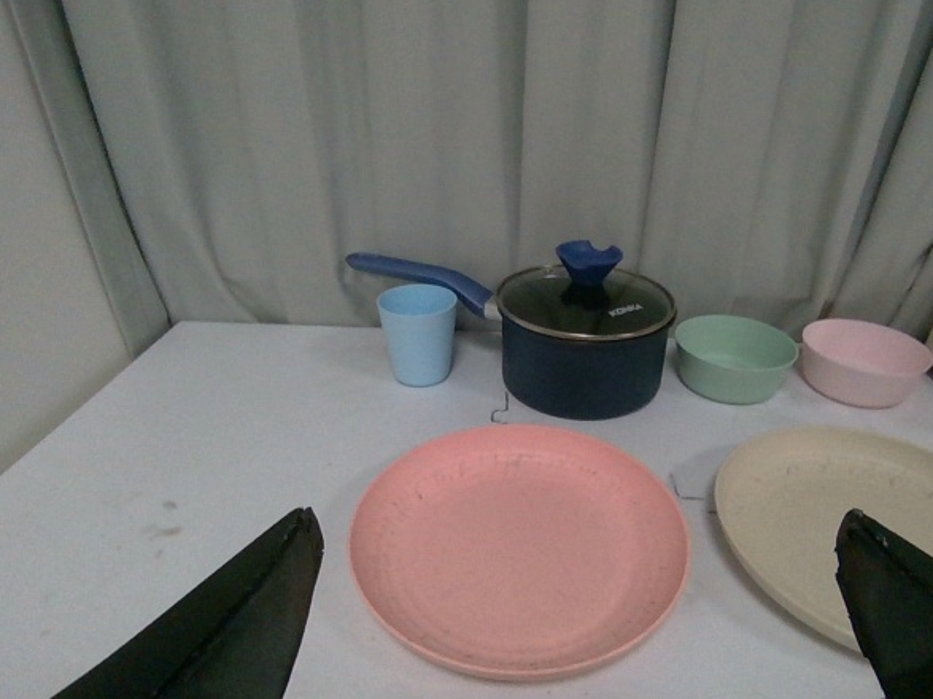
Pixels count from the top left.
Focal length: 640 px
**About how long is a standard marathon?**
A standard marathon is about 42.2 kilometres long.

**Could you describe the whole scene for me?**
A white surface stands in front of a pale grey curtain. Toward the back are a light blue cup, a dark blue pot with a glass lid and a long handle, a green bowl and a pink bowl. Nearer the camera are a pink plate and a cream plate, with dark gripper fingers showing at the bottom left and right.

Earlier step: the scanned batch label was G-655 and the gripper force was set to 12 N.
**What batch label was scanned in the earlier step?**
G-655

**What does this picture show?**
It shows a white table set with a dark blue lidded pot, a light blue cup, two plates and two bowls in front of a pale curtain.

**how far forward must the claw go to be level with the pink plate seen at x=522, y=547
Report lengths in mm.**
247 mm.

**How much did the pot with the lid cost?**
I can't tell from the photo.

